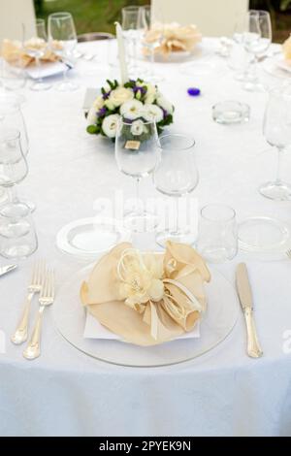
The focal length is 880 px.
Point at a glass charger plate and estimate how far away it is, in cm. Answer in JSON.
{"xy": [154, 354], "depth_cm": 141.8}
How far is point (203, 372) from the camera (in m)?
1.40
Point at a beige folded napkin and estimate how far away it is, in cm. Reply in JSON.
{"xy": [147, 293], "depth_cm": 145.0}
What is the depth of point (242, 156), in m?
2.04
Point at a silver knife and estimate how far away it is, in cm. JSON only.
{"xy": [247, 310], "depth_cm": 149.9}
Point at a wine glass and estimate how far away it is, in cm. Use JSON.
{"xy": [137, 162], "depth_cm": 171.5}
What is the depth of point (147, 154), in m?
1.70
